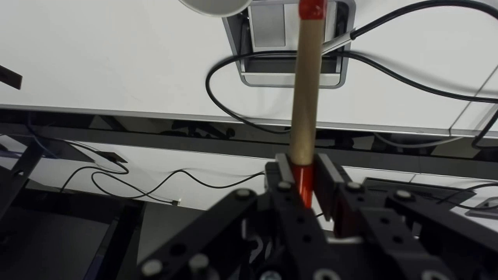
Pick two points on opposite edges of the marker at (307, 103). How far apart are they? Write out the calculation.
Physical size ≈ 1.3 cm
Endpoints: (293, 102), (317, 104)
Apparent size = sqrt((317 - 293)^2 + (104 - 102)^2) = 24 px
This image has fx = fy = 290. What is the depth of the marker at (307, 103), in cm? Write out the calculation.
Depth = focal length * physical size / apparent size = 290 * 1.3 / 24 = 15.7 cm
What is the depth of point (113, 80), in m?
0.548
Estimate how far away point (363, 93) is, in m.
0.446
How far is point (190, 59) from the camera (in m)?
0.453
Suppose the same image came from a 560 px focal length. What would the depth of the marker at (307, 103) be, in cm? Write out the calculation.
Depth = focal length * physical size / apparent size = 560 * 1.3 / 24 = 30.3 cm
